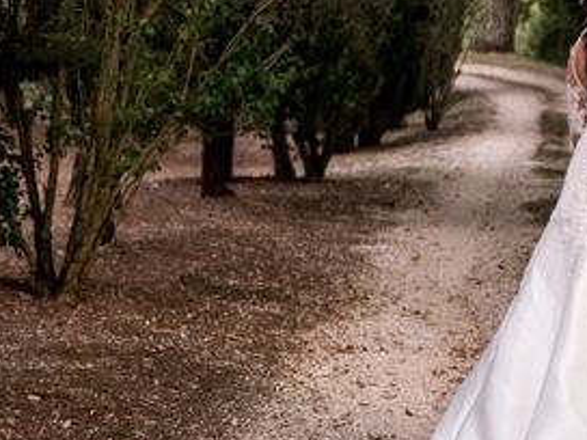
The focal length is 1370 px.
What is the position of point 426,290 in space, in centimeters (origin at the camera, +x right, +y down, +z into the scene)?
(112, 59, 1189)

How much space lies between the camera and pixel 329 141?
61.0 ft

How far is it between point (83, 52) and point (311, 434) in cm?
357

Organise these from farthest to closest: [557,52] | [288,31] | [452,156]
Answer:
[557,52], [452,156], [288,31]

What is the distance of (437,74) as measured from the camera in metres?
26.4

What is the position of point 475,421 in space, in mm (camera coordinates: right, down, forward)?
(757, 838, 5900)

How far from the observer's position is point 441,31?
79.8 feet

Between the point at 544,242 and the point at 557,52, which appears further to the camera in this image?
the point at 557,52

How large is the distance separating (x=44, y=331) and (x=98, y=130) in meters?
1.68

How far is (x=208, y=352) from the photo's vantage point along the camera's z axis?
886 centimetres

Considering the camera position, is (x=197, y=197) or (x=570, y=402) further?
(x=197, y=197)

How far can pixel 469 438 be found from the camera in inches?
231

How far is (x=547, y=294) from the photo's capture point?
20.1 ft

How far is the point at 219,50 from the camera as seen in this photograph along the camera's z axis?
1317 centimetres

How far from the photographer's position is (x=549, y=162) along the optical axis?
22.4 m

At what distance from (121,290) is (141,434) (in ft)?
12.7

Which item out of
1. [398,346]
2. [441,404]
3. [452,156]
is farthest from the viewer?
[452,156]

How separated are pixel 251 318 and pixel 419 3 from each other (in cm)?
1171

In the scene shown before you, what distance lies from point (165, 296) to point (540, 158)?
13587 millimetres

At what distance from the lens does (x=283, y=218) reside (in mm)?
15634

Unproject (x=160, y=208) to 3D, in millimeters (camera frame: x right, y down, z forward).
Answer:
(-1536, -135, 15833)

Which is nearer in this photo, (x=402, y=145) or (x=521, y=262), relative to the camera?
(x=521, y=262)

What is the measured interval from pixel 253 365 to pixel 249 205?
778 cm
